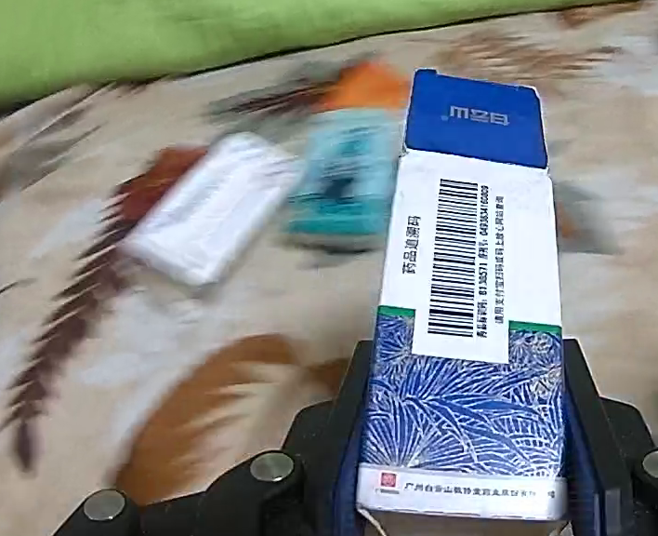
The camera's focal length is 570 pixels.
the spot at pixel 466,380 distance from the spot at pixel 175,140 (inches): 15
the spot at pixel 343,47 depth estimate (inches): 19
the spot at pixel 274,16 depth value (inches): 19
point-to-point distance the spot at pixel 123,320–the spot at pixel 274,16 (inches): 13
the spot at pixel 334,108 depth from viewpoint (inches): 13
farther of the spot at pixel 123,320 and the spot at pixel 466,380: spot at pixel 123,320
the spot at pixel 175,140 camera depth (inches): 17
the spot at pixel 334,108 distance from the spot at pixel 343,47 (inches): 7
